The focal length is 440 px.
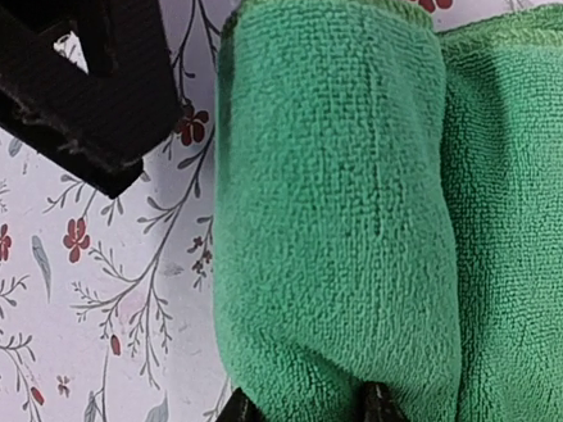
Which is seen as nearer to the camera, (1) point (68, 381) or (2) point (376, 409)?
(2) point (376, 409)

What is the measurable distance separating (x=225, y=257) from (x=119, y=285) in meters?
0.09

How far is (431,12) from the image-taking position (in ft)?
0.41

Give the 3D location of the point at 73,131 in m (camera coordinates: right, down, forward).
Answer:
(-0.037, -0.013, 0.070)

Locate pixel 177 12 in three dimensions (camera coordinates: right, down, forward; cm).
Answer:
(-4.3, -8.0, 16.3)

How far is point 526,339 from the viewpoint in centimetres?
9.7

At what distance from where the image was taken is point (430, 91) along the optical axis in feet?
0.30

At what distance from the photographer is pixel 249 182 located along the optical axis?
8.5 cm

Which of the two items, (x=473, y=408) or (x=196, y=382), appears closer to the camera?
(x=473, y=408)

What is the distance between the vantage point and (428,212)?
0.09 m

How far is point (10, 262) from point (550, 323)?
23.0 centimetres

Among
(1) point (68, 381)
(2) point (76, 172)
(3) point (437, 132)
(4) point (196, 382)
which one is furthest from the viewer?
(1) point (68, 381)

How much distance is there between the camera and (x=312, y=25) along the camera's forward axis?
0.253 feet

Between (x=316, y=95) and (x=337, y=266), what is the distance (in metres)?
0.03

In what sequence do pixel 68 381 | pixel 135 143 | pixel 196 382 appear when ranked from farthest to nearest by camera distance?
1. pixel 68 381
2. pixel 196 382
3. pixel 135 143

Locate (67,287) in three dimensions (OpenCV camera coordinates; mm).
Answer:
(-94, 35, 176)

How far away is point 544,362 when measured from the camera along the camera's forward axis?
9.5 cm

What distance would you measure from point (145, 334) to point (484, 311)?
119 mm

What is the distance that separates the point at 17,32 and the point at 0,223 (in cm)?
17.7

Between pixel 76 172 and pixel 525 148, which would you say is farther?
pixel 76 172

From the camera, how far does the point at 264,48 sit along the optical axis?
0.263 feet

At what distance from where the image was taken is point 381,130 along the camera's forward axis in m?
0.08

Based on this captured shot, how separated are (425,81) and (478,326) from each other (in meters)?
0.06
